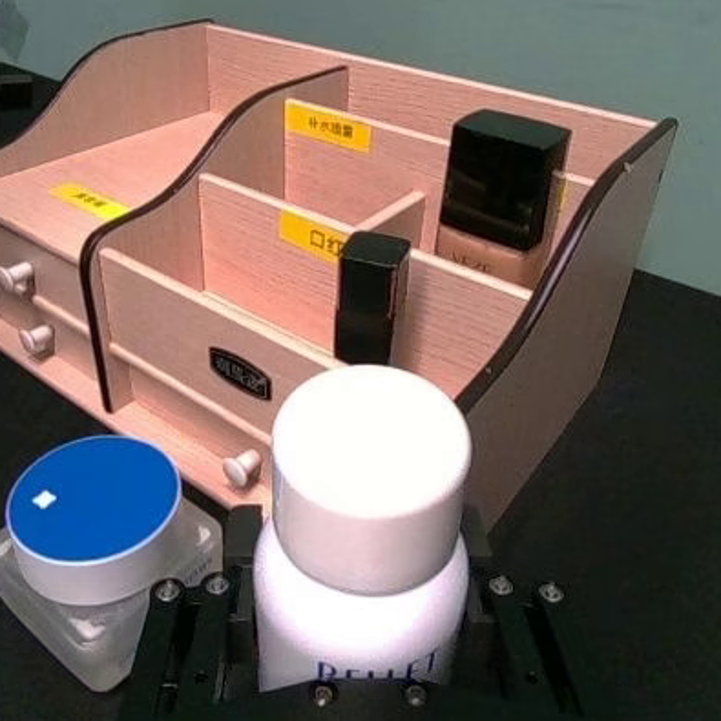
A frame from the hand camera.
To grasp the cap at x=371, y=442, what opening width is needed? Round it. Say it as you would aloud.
Three centimetres.
